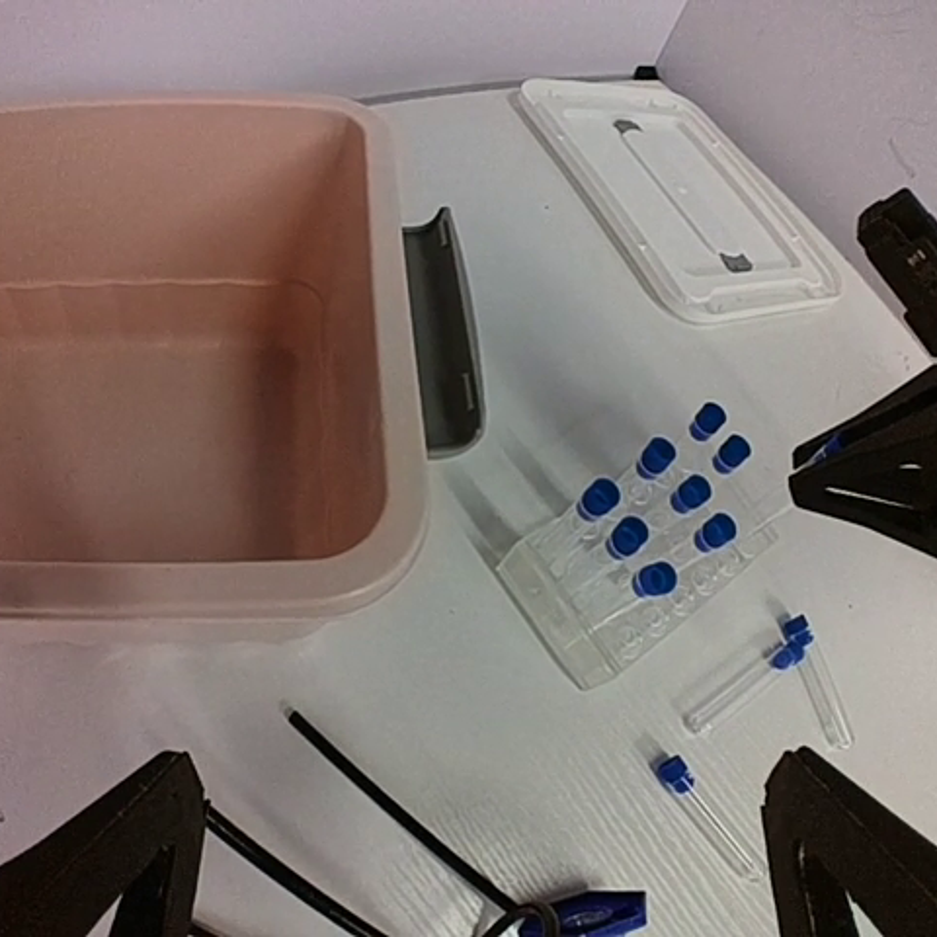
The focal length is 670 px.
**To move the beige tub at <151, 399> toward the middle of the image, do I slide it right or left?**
Right.

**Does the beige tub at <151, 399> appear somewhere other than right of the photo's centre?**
Yes.

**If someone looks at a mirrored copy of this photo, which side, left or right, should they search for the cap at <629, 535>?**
Left.

